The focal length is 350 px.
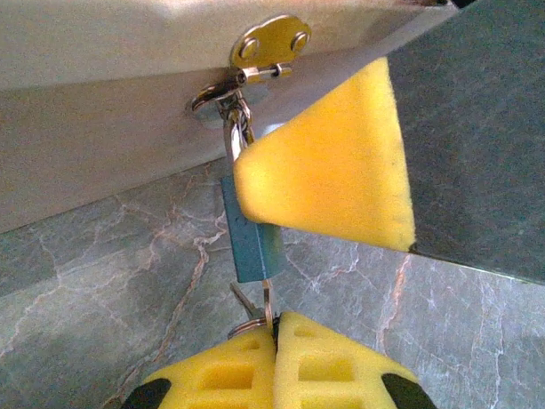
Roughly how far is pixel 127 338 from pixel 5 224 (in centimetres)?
4.7

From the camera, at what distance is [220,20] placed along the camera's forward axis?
6.0cm

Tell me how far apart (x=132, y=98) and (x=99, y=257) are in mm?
64

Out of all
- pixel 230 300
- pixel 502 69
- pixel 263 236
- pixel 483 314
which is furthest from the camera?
pixel 483 314

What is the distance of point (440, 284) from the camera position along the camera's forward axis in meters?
0.198

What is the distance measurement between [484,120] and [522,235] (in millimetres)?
19

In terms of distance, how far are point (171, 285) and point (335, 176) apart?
0.267ft

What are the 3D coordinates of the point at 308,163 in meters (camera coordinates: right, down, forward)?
(0.007, -0.008, 0.064)

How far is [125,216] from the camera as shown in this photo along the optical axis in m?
0.120

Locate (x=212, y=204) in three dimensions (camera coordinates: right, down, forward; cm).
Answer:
(-2.4, 0.0, 14.0)

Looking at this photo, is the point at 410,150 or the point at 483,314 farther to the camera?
the point at 483,314

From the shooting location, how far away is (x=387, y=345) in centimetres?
16.0

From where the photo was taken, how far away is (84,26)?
47mm

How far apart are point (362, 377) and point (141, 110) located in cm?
6.8

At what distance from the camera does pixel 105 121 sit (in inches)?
2.79

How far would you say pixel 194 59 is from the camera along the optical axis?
6.5 cm

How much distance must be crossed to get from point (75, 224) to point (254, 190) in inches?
2.82

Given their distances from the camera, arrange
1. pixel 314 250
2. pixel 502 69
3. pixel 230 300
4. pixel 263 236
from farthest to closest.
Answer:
pixel 314 250 → pixel 230 300 → pixel 263 236 → pixel 502 69

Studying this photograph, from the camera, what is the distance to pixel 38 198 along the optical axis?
0.295 feet

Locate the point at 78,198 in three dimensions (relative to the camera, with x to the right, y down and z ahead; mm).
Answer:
(-58, -2, 105)

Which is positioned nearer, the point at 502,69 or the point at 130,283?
the point at 502,69

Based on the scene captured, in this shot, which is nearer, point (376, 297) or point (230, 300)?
point (230, 300)

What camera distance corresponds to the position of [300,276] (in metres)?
0.149
